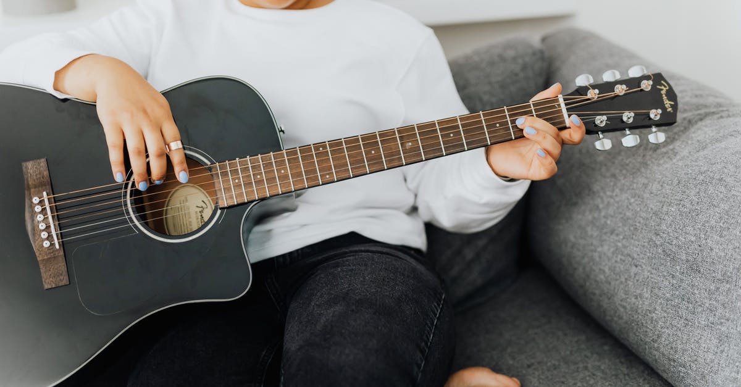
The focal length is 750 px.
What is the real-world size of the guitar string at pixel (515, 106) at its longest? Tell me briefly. 67.3 cm.
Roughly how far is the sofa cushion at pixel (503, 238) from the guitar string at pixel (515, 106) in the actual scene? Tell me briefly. 34.2 cm
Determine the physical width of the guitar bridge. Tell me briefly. Best guess: 3.5 cm.
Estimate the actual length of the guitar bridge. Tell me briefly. My estimate is 14.8 cm.
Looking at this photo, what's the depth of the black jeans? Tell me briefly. I'd say 85.2 cm.
